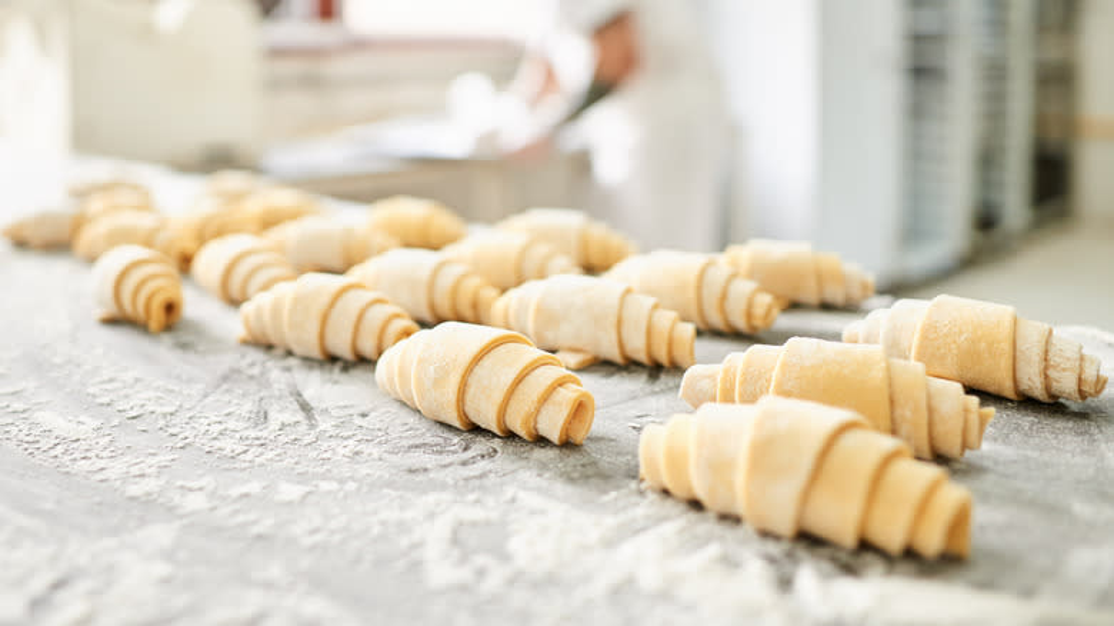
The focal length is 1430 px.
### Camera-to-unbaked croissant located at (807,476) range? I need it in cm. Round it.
48 cm.

